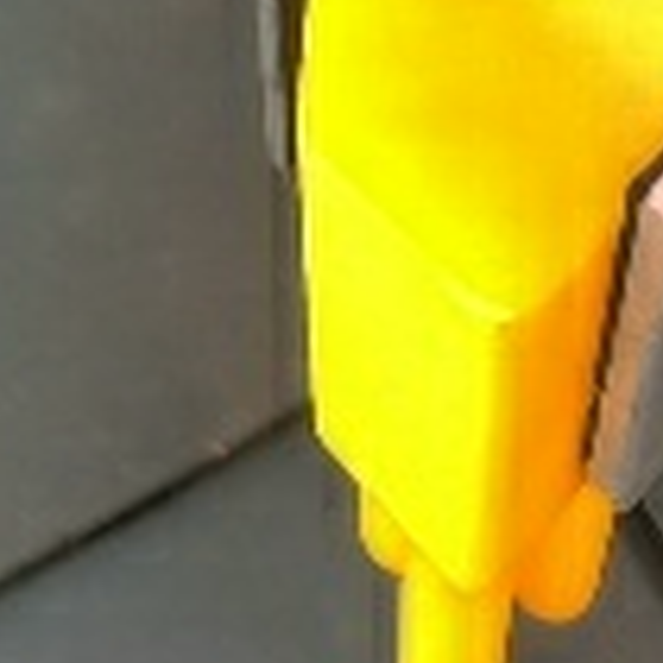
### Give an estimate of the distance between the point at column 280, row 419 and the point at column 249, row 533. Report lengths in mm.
31 millimeters

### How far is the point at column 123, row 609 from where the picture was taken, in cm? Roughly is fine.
30 centimeters

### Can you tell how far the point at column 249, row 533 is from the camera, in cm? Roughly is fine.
31 centimeters

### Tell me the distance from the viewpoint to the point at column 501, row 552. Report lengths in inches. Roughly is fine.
5 inches

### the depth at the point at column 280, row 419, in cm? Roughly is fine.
33 centimeters

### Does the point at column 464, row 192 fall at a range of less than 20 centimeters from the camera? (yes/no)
yes

